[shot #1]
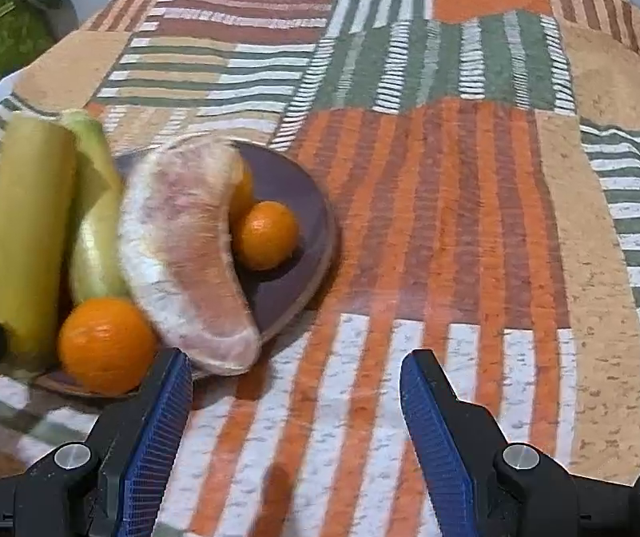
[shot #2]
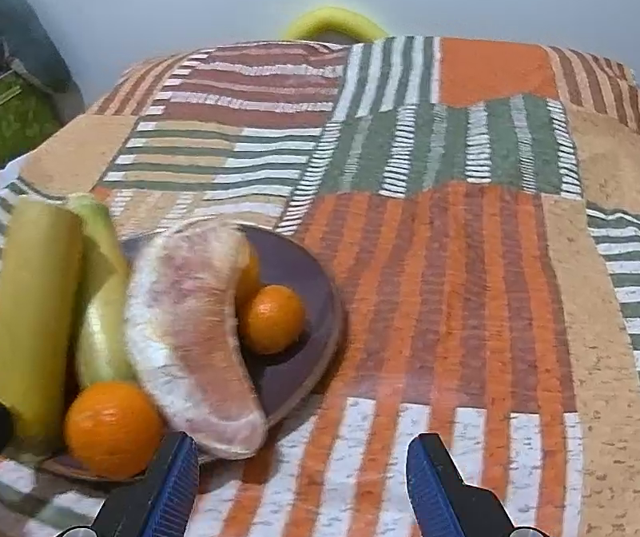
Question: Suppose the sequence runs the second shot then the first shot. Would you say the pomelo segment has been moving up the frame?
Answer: yes

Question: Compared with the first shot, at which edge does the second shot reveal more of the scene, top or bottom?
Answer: top

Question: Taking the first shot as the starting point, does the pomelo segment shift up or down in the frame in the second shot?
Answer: down

